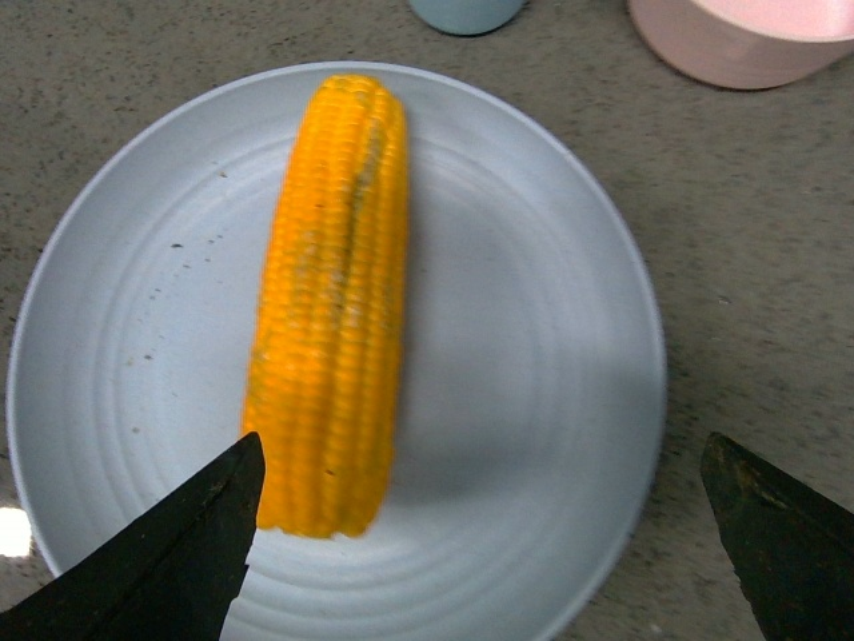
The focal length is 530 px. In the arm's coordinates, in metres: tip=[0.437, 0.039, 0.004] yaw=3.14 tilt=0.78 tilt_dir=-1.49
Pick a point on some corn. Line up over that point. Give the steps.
Corn: at (324, 361)
Where the gripper would land: (467, 455)
Offset right in the image ≈ -0.041 m
Offset up in the image ≈ 0.026 m
Image right, in the arm's axes = (cos(yaw), sin(yaw)) = (cos(3.14), sin(3.14)) = (-1.000, 0.002)
Image up, in the arm's axes = (-sin(yaw), cos(yaw)) = (-0.002, -1.000)
Move = offset right × image right + offset up × image up = -0.041 × (-1.000, 0.002) + 0.026 × (-0.002, -1.000) = (0.041, -0.026) m
Goal = tip + move = (0.437, 0.039) + (0.041, -0.026) = (0.478, 0.013) m
Length of the move = √(0.041² + (-0.026)²) = 0.049 m
Already lined up (within 0.02 m)? 0.049 ≥ 0.02, so no
